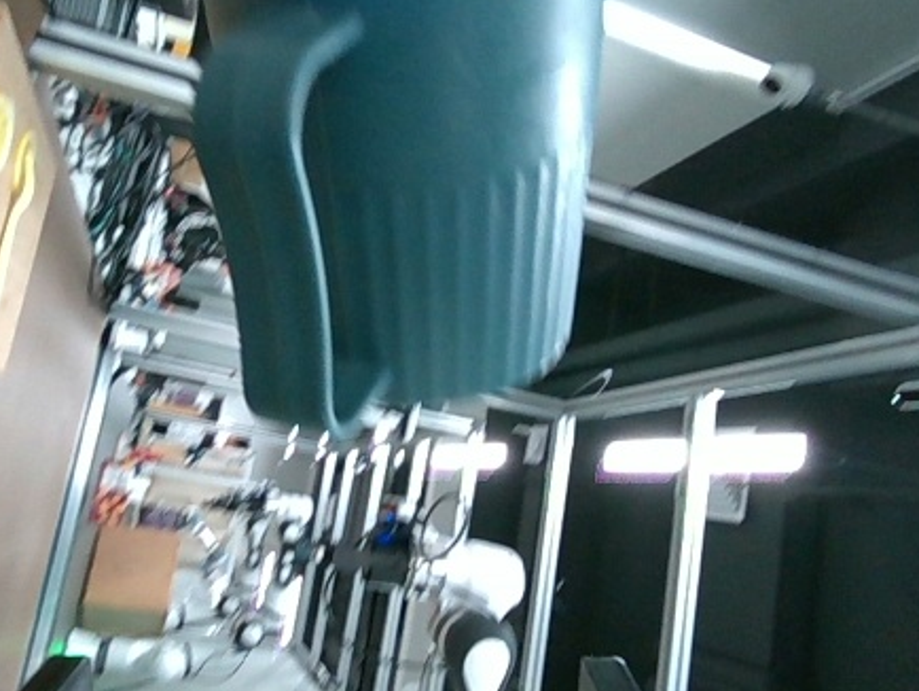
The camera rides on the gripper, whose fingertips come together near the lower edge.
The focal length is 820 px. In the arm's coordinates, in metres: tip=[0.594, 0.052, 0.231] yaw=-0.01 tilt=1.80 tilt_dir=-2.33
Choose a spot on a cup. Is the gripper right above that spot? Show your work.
Cup: pixel (394, 107)
Going straight down, the gripper lands: left of the image
Gap right in the image ≈ 0.075 m
Gap up in the image ≈ -0.083 m
Image right, in the arm's axes = (cos(yaw), sin(yaw)) = (cos(-0.01), sin(-0.01)) = (1.000, -0.010)
Image up, in the arm's axes = (-sin(yaw), cos(yaw)) = (0.010, 1.000)
Move = gap right * image right + gap up * image up = 0.075 * (1.000, -0.010) + (-0.083) * (0.010, 1.000) = (0.074, -0.084) m
New position = tip + move = (0.594, 0.052) + (0.074, -0.084) = (0.668, -0.032) m
Distance to move = sqrt(0.074^2 + (-0.084)^2) = 0.112 m
Lined up (within 0.02 m)? 0.112 >= 0.02, so no
